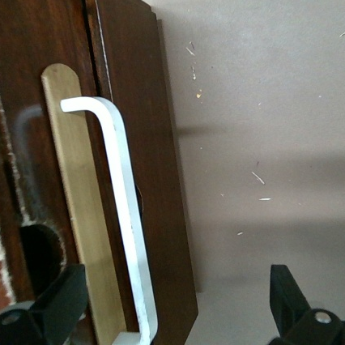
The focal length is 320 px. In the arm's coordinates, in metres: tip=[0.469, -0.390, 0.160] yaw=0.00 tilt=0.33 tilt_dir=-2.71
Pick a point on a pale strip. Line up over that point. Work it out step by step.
Pale strip: at (83, 215)
Going straight down, the gripper lands at: (237, 178)
Gap right in the image ~ -0.066 m
Gap up in the image ~ 0.019 m (measured parallel to the ground, though from here the point appears below the landing spot)
Image right, in the arm's axes = (cos(yaw), sin(yaw)) = (cos(0.00), sin(0.00)) = (1.000, 0.000)
Image up, in the arm's axes = (-sin(yaw), cos(yaw)) = (0.000, 1.000)
Move = gap right * image right + gap up * image up = -0.066 * (1.000, 0.000) + 0.019 * (0.000, 1.000) = (-0.066, 0.019) m
New position = tip + move = (0.469, -0.390) + (-0.066, 0.019) = (0.403, -0.371) m
Length of the move = sqrt((-0.066)**2 + 0.019**2) = 0.069 m
Already lined up (within 0.02 m)? 0.069 >= 0.02, so no
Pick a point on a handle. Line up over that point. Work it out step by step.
Handle: at (125, 208)
Going straight down, the gripper lands at: (237, 178)
Gap right in the image ~ -0.037 m
Gap up in the image ~ 0.026 m (measured parallel to the ground, though from here the point appears below the landing spot)
Image right, in the arm's axes = (cos(yaw), sin(yaw)) = (cos(0.00), sin(0.00)) = (1.000, 0.000)
Image up, in the arm's axes = (-sin(yaw), cos(yaw)) = (0.000, 1.000)
Move = gap right * image right + gap up * image up = -0.037 * (1.000, 0.000) + 0.026 * (0.000, 1.000) = (-0.037, 0.026) m
New position = tip + move = (0.469, -0.390) + (-0.037, 0.026) = (0.432, -0.364) m
Length of the move = sqrt((-0.037)**2 + 0.026**2) = 0.045 m
Already lined up (within 0.02 m)? 0.045 >= 0.02, so no
